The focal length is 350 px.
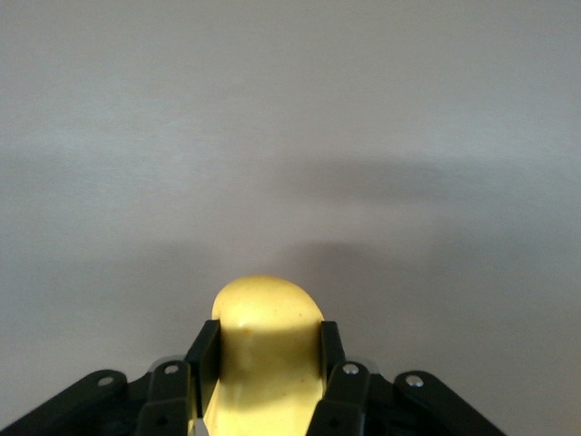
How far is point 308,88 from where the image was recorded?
0.25m

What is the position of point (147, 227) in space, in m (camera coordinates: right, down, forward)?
(-0.106, 0.004, 0.256)

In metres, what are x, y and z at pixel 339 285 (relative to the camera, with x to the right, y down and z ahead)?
(0.035, 0.048, 0.265)

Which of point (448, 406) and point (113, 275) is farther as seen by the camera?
point (113, 275)

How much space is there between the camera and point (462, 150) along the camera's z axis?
25.5cm

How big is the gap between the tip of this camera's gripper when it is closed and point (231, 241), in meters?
0.11

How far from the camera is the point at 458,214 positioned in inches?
10.28

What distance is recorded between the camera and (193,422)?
3.98 inches

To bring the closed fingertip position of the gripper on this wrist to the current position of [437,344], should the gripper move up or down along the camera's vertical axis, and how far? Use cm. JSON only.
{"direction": "down", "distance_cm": 3.4}

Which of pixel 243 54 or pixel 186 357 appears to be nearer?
pixel 186 357

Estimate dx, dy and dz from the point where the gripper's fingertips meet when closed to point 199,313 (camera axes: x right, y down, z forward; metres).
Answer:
(-0.061, 0.007, 0.101)

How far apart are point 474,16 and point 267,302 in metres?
0.24

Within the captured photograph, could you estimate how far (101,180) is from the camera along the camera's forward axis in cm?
25.1

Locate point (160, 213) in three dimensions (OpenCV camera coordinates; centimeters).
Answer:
(-9.7, -0.6, 25.5)

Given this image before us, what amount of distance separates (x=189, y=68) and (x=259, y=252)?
0.14 meters

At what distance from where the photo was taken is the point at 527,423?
28.4 cm

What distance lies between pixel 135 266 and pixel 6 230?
0.312 ft

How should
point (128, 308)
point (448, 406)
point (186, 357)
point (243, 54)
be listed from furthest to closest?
point (128, 308) → point (243, 54) → point (186, 357) → point (448, 406)

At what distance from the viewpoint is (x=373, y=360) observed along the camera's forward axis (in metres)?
0.27

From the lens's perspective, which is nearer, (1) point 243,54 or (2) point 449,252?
(1) point 243,54

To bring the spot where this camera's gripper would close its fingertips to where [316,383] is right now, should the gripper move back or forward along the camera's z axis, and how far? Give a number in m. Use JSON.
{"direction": "back", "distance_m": 0.022}

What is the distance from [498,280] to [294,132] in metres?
0.19

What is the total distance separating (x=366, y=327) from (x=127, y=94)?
243mm

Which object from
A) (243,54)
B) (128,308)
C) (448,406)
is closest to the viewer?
(448,406)

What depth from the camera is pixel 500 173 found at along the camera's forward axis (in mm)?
258

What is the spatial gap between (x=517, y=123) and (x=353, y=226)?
140 millimetres

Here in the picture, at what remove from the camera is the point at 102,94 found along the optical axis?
243 mm
